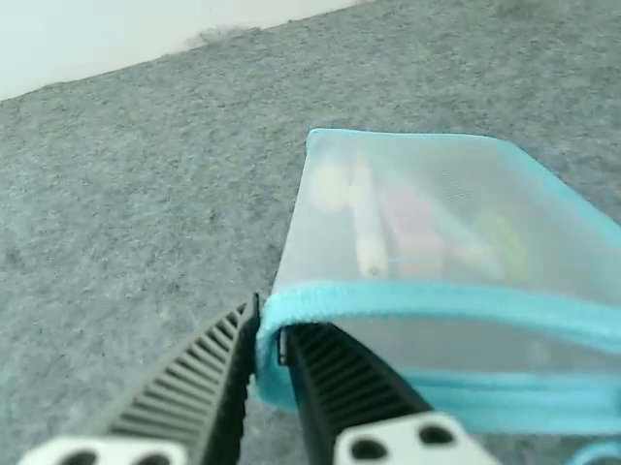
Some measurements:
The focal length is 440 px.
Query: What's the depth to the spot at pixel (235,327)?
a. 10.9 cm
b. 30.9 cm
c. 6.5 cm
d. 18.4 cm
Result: a.
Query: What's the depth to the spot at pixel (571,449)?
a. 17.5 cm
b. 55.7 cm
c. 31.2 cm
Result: a.
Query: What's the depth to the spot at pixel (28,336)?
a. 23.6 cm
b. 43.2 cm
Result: a.
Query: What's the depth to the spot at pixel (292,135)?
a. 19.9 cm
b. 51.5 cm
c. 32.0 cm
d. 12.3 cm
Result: c.
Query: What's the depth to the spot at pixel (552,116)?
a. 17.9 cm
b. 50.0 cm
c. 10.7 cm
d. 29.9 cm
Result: d.
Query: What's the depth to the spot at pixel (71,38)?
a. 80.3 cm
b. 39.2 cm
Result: b.
